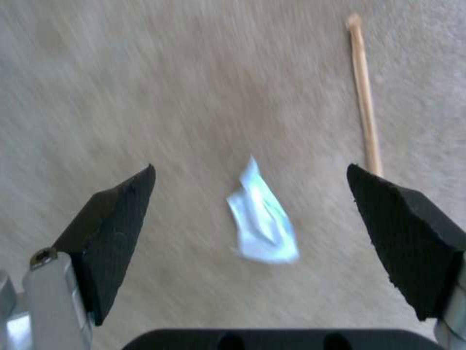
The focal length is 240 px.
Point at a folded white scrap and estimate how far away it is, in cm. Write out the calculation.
Pixel: (262, 226)
Endpoints: (234, 219), (281, 206)
Apparent size = √((281 - 234)² + (219 - 206)²) = 49 px
Physical size ≈ 6.5 cm
Distance from the camera = focal length · physical size / apparent size = 240 · 6.5 / 49 = 31.8 cm
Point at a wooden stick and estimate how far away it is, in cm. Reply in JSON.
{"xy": [365, 97], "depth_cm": 33.3}
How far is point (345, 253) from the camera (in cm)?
32.5
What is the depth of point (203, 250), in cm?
30.9
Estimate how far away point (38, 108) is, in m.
0.30
